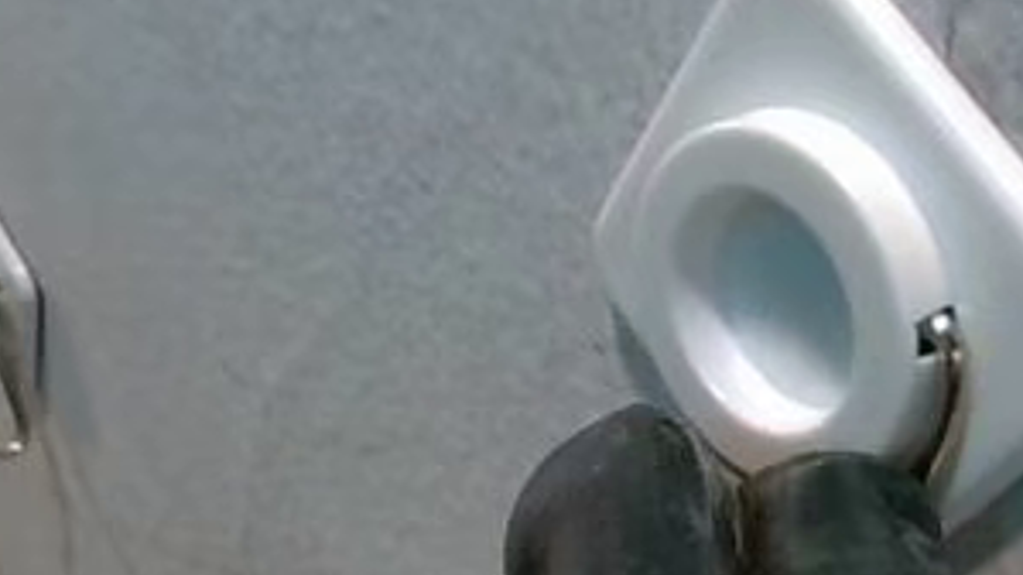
- Would a 9.1 centimeters slot accommodate the white wall hook at <839, 268> widthwise?
= yes
- Can you tell how far the white wall hook at <839, 268> is from the camera? (in centimetres) A rough figure will do.
= 11
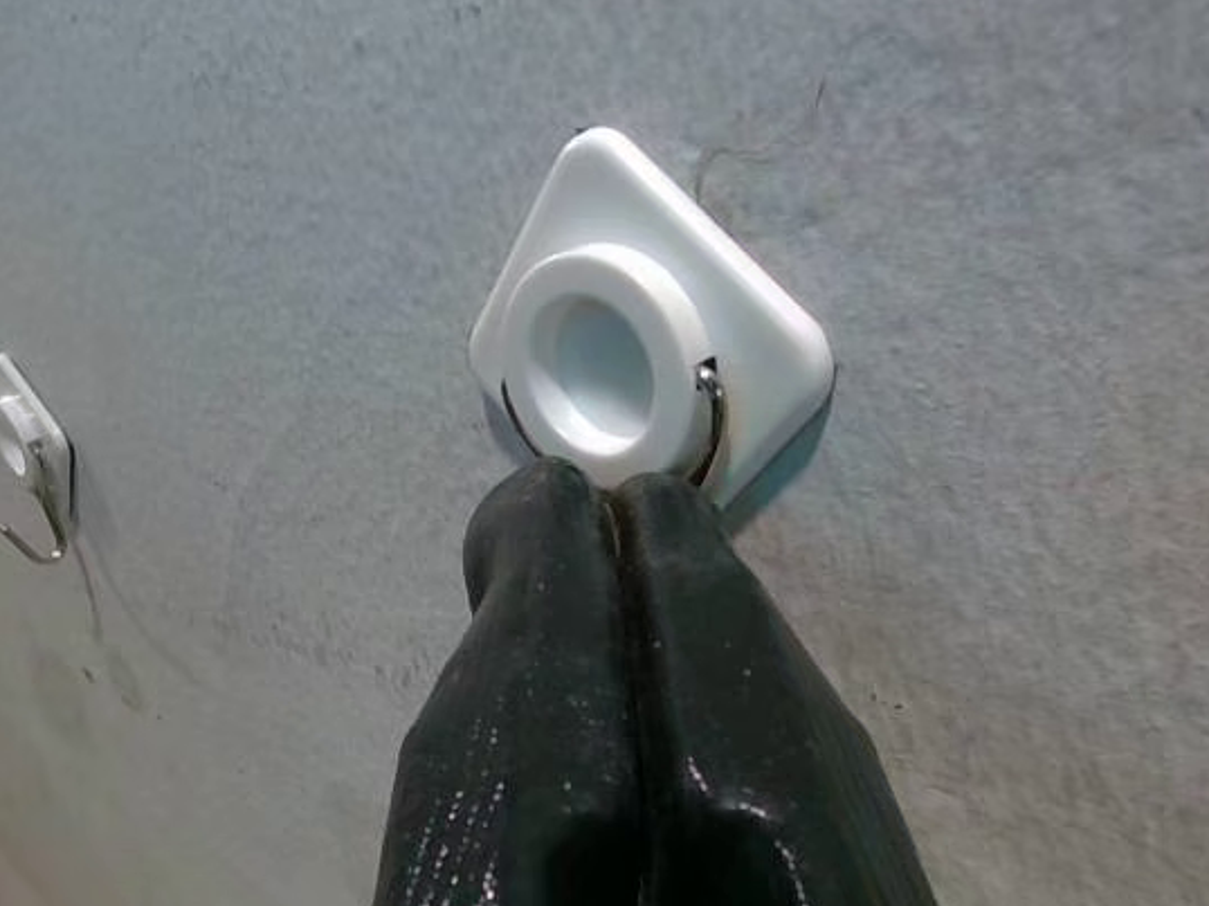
- Can you tell how far the white wall hook at <634, 345> is from the camera? (in centimetres) A rough figure will do.
= 12
